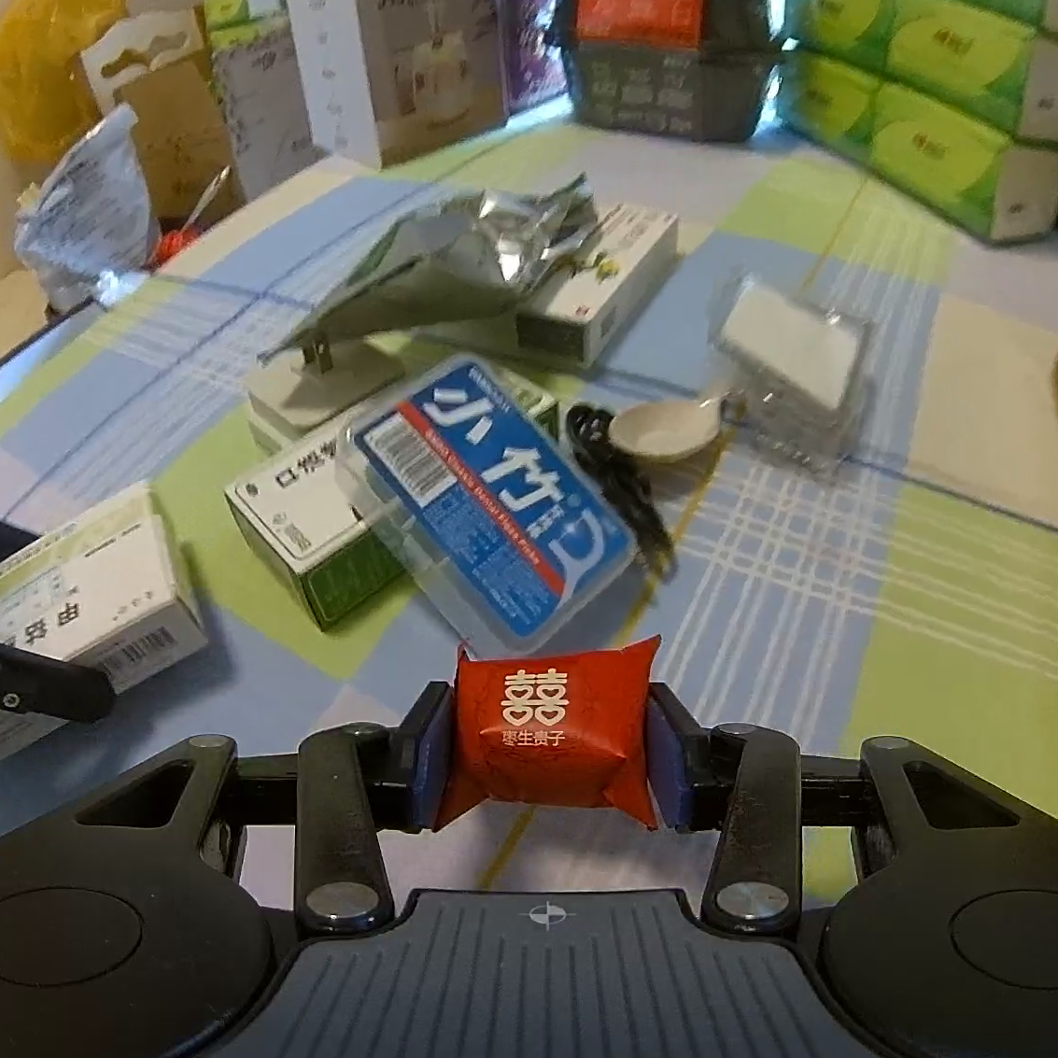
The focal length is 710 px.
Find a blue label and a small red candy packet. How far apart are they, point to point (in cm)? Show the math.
Blue label: at (519, 523), depth ≈ 19.8 cm
Small red candy packet: at (550, 730), depth ≈ 12.2 cm
Difference in the image plane ≈ 3.9 cm
Depth difference = 19.8 − 12.2 = 7.6 cm
Straight-line distance = √(difference in the image plane² + depth difference²) = √(3.9² + 7.6²) = 8.5 cm
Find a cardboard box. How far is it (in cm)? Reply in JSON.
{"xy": [395, 26], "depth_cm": 42.2}
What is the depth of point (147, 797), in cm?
7.4
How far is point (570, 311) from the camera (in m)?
0.296
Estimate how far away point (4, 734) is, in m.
0.166
